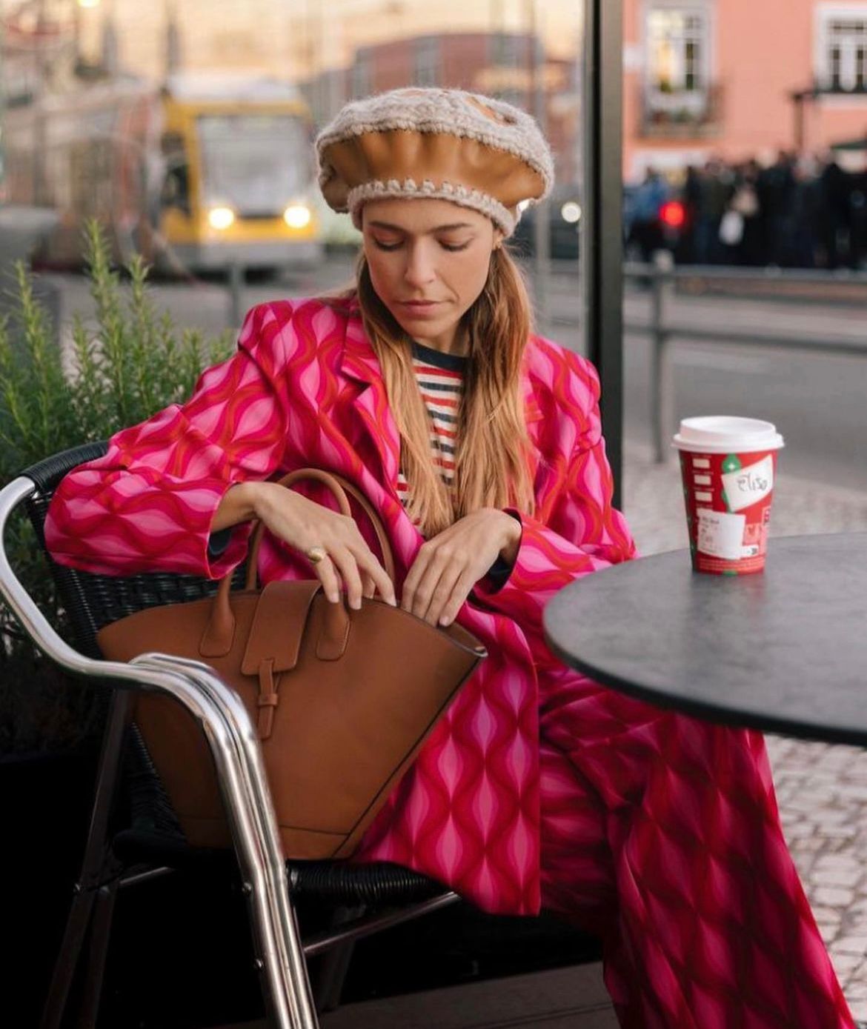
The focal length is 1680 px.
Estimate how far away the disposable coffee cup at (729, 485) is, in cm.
179.7
